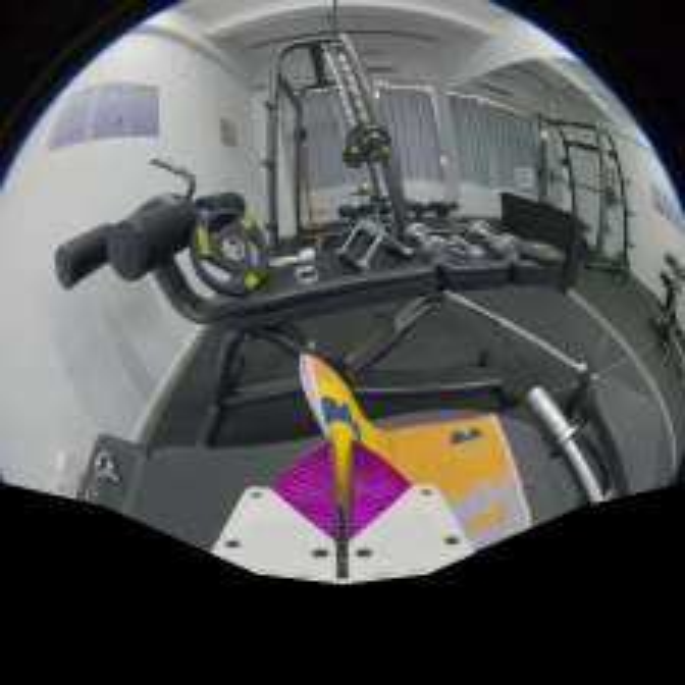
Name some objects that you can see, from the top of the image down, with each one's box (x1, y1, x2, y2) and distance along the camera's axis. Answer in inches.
- gray curtain: [303, 89, 367, 190]; 120.0 in
- black weight plate: [346, 122, 391, 162]; 56.7 in
- black foam roller pad: [193, 193, 245, 214]; 31.2 in
- black foam roller pad: [107, 205, 199, 281]; 15.3 in
- black weight plate: [190, 211, 269, 297]; 25.8 in
- chrome dumbbell handle: [269, 248, 315, 269]; 29.2 in

